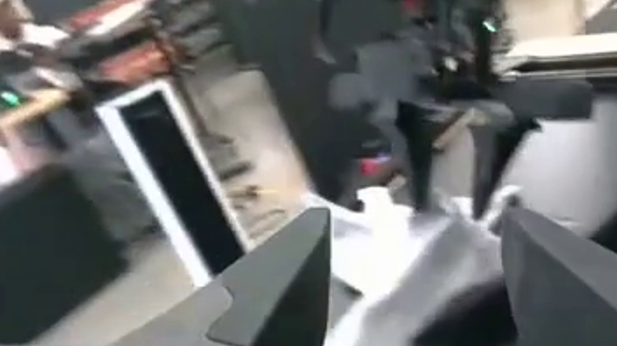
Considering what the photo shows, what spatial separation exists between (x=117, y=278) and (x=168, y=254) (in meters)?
0.242

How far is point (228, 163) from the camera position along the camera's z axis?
3.392 meters

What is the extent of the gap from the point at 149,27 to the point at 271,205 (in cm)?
135.9

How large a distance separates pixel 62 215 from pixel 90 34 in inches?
40.31

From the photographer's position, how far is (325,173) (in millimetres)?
1907

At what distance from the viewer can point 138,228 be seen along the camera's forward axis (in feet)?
9.927

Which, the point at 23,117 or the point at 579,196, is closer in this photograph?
the point at 579,196

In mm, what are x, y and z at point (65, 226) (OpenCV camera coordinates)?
(-1034, 223, 2567)

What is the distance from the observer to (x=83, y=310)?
8.494ft

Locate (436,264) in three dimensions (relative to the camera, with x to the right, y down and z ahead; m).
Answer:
(0.091, 0.065, 0.399)

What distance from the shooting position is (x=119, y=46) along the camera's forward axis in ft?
10.573

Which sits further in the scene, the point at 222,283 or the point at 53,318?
the point at 53,318

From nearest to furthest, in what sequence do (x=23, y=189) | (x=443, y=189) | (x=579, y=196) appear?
(x=579, y=196), (x=443, y=189), (x=23, y=189)

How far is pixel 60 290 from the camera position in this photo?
2576 millimetres

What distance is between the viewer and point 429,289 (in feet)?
1.293

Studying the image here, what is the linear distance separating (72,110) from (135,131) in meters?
1.763

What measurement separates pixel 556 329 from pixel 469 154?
557 mm

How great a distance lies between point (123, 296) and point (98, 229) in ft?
1.071

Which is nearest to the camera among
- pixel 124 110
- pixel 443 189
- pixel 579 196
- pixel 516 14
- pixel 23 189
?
pixel 579 196

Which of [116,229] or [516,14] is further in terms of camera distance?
[516,14]

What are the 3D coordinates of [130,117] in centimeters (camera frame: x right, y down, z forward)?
(-40.2, -12.8, 133.3)

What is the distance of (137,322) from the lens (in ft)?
7.574

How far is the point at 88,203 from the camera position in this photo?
2.619m
